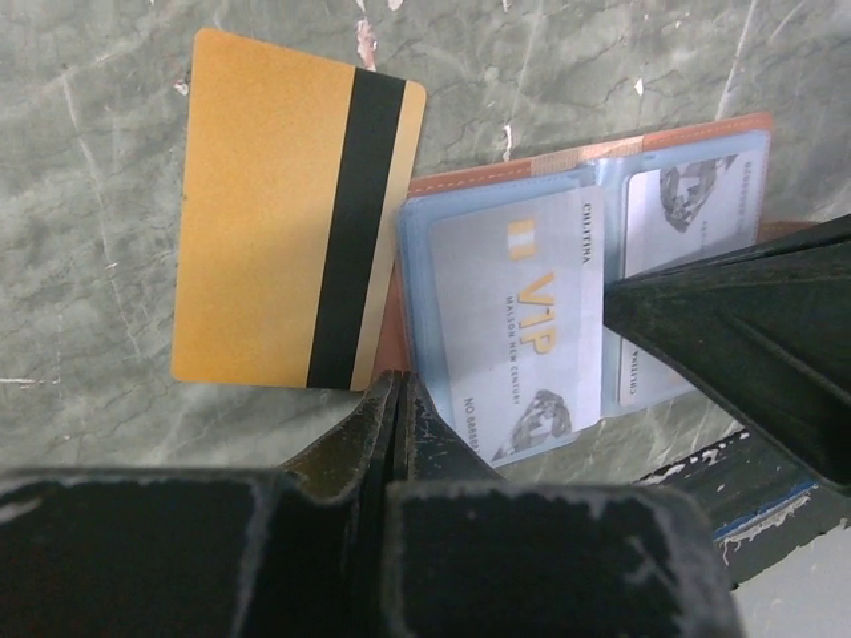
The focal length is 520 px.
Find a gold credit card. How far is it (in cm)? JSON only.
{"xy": [302, 140], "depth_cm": 12.6}
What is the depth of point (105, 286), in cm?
12.3
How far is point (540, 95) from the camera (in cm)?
14.7
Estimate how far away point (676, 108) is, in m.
0.17
